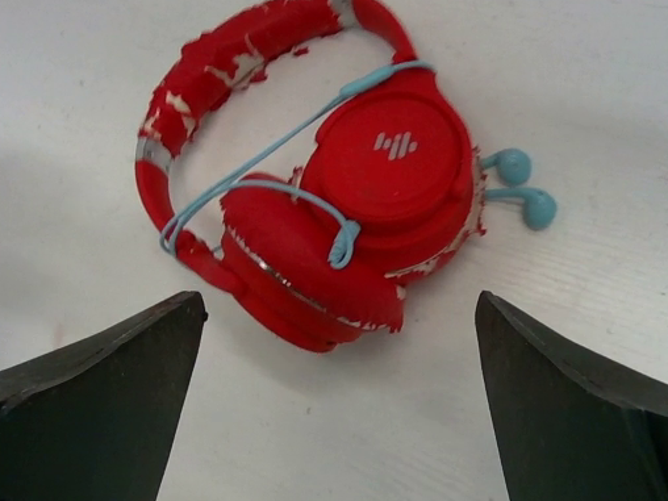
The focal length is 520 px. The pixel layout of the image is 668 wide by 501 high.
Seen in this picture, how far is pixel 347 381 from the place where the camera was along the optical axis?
0.850 ft

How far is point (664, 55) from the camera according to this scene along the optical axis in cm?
23.5

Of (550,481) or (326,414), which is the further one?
(326,414)

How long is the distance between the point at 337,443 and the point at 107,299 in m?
0.168

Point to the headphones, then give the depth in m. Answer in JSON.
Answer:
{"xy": [392, 158], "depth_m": 0.206}

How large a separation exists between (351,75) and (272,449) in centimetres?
20.7

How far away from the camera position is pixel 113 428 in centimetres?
9.8

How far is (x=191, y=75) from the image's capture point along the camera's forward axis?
0.290 metres

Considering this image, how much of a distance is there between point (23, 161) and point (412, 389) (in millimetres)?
309

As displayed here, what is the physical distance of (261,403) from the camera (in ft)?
0.895

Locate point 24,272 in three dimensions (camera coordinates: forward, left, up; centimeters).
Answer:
(34.6, 20.3, -1.5)

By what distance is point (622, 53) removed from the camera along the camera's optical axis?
0.242 meters

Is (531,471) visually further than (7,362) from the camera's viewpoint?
No

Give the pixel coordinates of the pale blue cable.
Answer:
(349, 233)

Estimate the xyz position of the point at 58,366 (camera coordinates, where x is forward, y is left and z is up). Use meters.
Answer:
(0.092, 0.048, -0.020)

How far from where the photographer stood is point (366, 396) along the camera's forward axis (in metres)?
0.255

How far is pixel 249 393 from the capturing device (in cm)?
27.6

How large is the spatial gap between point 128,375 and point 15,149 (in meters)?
0.338

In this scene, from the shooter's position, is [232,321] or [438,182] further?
[232,321]
